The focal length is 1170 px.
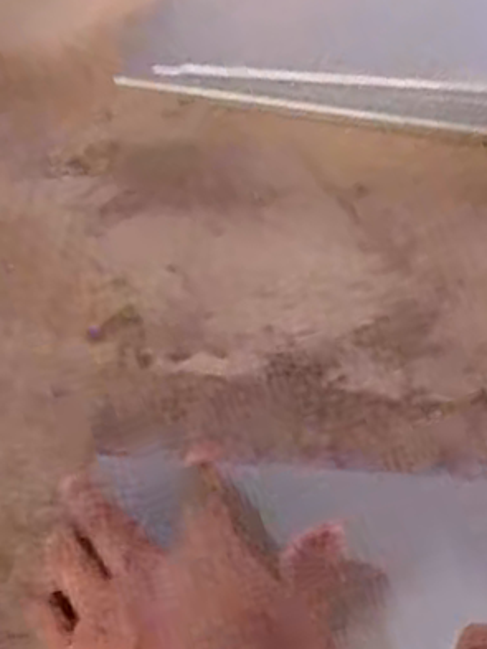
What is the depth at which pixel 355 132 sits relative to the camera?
0.814 metres

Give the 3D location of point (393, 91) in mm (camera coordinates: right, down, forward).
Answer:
(97, -149, 768)

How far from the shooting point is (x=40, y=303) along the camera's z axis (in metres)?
0.664

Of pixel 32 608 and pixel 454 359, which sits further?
pixel 454 359

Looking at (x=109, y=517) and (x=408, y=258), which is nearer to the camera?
(x=109, y=517)

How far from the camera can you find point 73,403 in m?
0.586

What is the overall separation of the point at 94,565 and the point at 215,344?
0.206 m

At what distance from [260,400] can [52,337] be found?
0.416 ft

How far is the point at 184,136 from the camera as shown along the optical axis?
2.740ft

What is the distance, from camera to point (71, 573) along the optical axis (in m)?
0.454

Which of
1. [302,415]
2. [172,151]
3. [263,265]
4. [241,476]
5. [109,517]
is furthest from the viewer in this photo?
[172,151]

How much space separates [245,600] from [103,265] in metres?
0.309

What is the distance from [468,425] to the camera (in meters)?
0.588

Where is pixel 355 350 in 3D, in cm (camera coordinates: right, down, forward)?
(6.1, 1.5, 63.6)

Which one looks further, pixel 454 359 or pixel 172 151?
pixel 172 151

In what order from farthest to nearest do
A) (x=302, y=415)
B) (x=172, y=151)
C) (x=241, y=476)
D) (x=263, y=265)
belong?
(x=172, y=151), (x=263, y=265), (x=302, y=415), (x=241, y=476)

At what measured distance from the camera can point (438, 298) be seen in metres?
0.680

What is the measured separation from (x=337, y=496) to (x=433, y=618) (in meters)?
0.076

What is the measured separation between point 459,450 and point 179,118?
0.378 metres

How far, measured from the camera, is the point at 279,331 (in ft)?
2.129

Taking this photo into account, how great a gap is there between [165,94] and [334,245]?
19.9cm

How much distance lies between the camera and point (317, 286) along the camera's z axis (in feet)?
2.268

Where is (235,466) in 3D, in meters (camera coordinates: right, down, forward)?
(-0.004, 0.066, 0.538)
